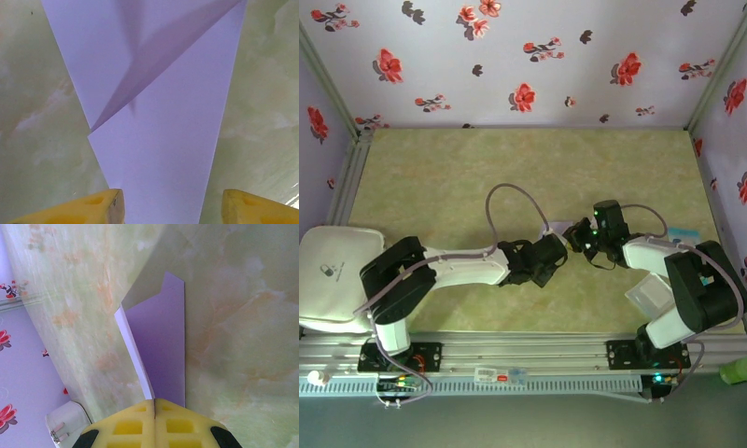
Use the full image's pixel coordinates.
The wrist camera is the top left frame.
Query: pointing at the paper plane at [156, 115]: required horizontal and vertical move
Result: You point straight at the paper plane at [156, 115] after moving 9 millimetres to the left and 7 millimetres up.
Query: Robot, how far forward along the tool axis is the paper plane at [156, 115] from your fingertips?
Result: Along the tool axis, the paper plane at [156, 115] sits beyond the tool tip by 42 millimetres.
